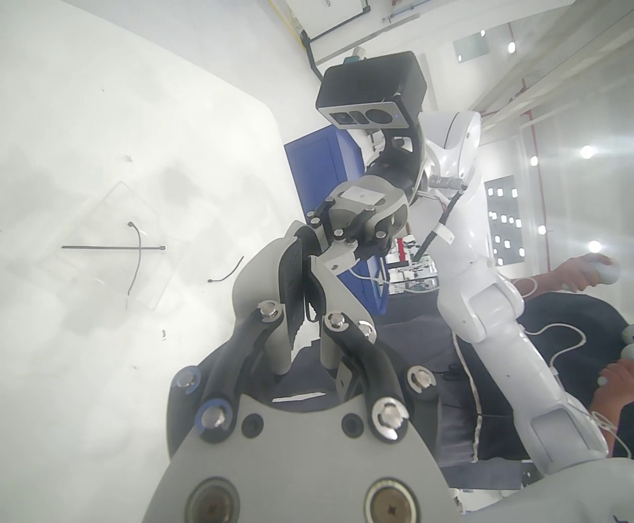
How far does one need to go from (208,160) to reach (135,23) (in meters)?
1.345

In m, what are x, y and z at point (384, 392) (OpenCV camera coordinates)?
(0.021, 0.036, 0.063)

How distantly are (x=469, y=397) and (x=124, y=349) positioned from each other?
788 mm

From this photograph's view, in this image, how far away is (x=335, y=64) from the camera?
366.0cm

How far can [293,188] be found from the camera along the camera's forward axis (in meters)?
0.689

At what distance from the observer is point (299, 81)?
10.057 ft

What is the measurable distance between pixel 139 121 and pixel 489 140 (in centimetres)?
826.3

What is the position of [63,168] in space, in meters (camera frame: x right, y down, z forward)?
(-0.232, -0.088, 0.208)

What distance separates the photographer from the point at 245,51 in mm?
1944

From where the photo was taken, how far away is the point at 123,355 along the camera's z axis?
0.743 feet

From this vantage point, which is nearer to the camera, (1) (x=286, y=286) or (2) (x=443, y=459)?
(1) (x=286, y=286)

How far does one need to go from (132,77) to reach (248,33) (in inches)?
100.56

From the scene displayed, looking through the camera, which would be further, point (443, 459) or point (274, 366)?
point (443, 459)

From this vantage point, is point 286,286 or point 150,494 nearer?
point 286,286

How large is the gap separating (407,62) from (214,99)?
16.75 inches

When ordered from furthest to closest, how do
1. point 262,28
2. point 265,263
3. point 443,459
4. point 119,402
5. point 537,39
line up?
point 537,39 > point 262,28 > point 443,459 > point 119,402 > point 265,263

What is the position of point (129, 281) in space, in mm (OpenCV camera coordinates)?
(-191, 21, 246)

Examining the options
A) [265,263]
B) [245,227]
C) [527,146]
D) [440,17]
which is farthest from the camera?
[527,146]

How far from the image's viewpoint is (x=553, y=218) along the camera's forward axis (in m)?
5.474

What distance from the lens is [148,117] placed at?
0.301 metres

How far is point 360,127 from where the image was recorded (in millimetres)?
178

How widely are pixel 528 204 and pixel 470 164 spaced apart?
7968mm

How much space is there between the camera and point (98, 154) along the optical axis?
23.9 cm
